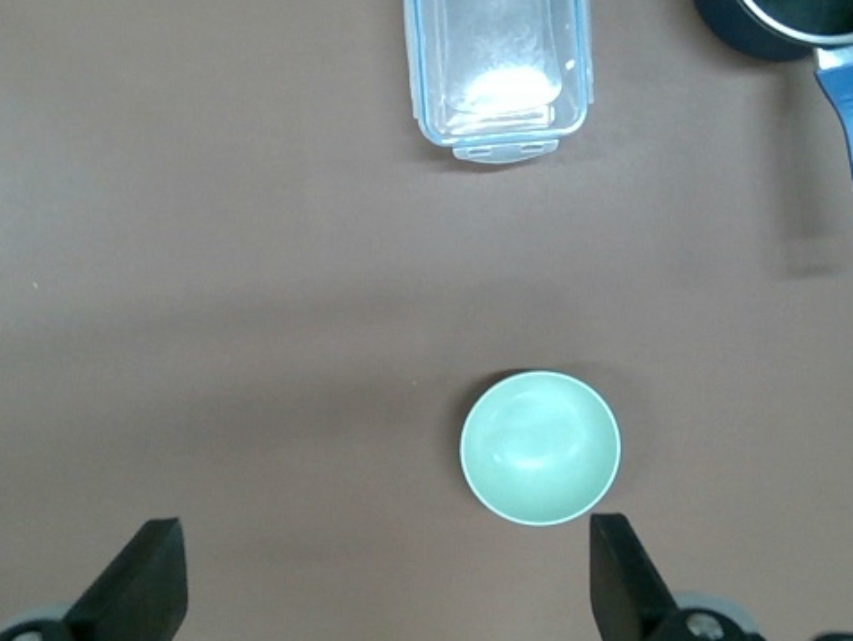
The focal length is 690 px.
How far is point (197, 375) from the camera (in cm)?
63.9
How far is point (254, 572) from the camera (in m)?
0.655
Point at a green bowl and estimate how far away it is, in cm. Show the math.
Position in the image: (542, 448)
Opposite edges: (460, 448), (621, 448)
Size in the image = 621 - 460 = 161 px
Actual size ≈ 13.9 cm
Depth = focal length * actual size / size in the image = 690 * 13.9 / 161 = 59.6 cm
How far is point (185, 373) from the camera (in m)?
0.639
